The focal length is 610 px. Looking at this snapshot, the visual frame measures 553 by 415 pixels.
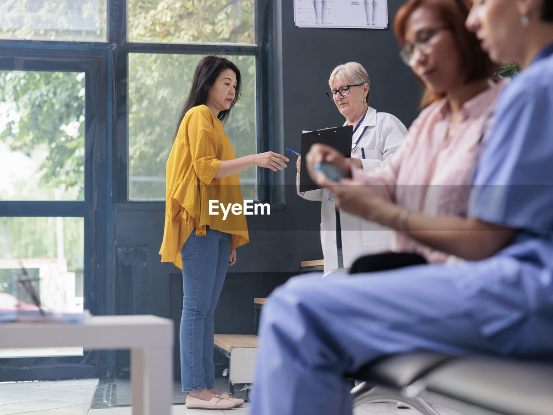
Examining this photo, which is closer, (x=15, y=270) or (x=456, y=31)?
(x=456, y=31)

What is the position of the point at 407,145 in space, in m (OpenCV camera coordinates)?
(0.26, -0.12, 1.19)

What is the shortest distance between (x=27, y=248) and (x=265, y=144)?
1.47m

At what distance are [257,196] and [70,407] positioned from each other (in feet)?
5.04

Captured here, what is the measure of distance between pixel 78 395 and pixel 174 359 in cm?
63

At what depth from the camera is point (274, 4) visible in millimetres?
3604

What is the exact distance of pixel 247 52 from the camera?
3.64 meters

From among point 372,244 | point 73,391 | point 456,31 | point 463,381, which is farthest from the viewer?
point 73,391

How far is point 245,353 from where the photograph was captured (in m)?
2.63

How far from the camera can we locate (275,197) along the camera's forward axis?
3522 mm

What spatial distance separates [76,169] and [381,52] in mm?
1903

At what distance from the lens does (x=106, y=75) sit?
3483 mm

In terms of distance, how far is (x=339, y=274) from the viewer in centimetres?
105

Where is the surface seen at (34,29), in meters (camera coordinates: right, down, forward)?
(-1.37, -1.01, 3.46)

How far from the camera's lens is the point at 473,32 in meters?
1.07

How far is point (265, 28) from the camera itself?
3631mm

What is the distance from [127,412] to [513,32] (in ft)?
7.18

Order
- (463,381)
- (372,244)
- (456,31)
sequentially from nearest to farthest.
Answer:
1. (463,381)
2. (456,31)
3. (372,244)

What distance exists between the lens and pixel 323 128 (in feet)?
11.5

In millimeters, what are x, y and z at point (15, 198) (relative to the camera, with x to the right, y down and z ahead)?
(-1462, -49, 3426)

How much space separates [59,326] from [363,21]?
2999 millimetres

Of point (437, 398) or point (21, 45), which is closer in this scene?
point (437, 398)

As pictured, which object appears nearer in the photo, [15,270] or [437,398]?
[437,398]
